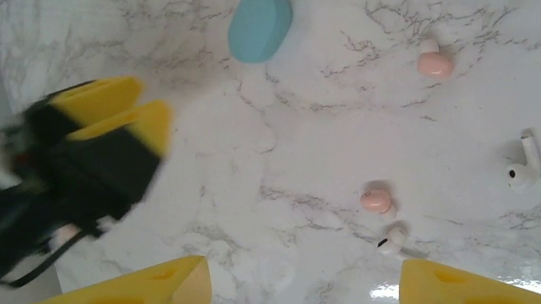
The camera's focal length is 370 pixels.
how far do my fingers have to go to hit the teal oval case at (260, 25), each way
left 0.035 m, then up 0.021 m, then forward 0.216 m
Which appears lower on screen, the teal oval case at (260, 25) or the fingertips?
the fingertips
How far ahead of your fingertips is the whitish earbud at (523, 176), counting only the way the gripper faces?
around 0.102 m
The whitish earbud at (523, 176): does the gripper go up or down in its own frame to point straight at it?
down
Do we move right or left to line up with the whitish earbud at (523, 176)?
right
